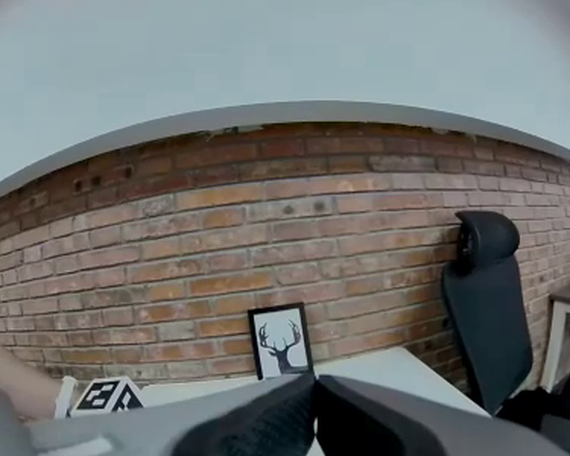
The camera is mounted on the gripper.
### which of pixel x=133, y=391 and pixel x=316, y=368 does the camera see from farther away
pixel x=316, y=368

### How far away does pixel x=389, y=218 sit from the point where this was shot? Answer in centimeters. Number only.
63.7

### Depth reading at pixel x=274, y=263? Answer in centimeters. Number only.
61.5

